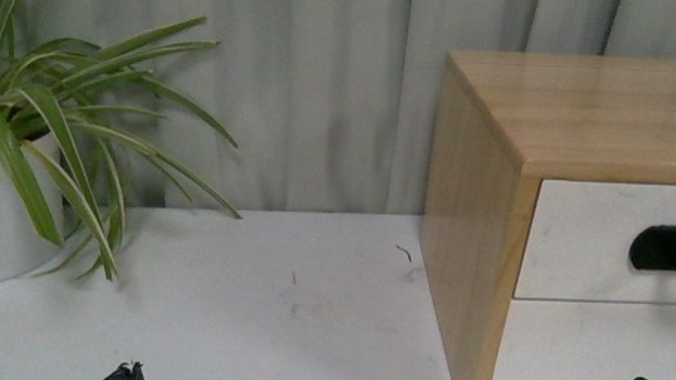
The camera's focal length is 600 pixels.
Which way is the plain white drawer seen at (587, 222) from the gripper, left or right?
right

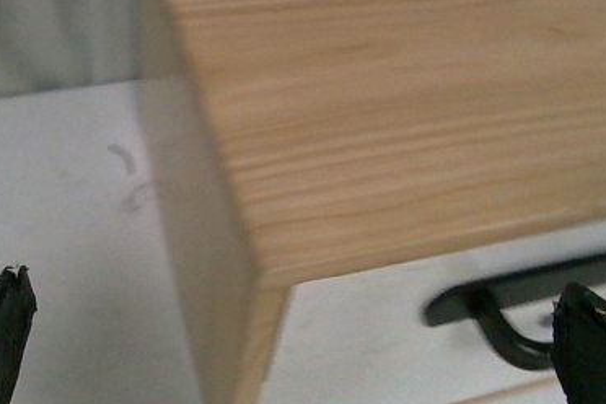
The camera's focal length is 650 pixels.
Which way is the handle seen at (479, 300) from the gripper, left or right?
right

